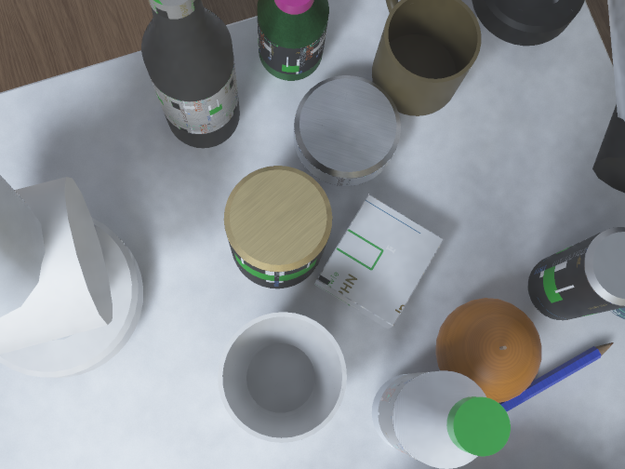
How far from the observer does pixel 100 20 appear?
4.745 feet

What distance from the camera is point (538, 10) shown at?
27.08 inches

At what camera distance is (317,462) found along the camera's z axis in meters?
0.650

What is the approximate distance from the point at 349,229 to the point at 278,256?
10.1cm

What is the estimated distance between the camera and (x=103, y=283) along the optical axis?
0.545 metres

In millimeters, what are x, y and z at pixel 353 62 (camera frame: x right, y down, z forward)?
(35, -145, 709)

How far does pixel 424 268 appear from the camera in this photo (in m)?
0.648

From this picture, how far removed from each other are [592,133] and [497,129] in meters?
0.082

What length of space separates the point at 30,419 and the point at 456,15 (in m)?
0.453

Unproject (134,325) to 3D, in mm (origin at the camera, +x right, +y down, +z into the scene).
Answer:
(-137, 70, 648)

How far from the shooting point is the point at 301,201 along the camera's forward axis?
22.56 inches

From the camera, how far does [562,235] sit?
2.268ft

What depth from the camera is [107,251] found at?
636 mm

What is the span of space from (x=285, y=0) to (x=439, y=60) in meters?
0.173

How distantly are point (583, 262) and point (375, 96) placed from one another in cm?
21.4

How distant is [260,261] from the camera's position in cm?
56.4

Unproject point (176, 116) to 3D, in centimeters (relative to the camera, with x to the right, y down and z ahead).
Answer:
(-10.0, -8.6, 61.9)

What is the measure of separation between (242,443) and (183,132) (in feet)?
0.803
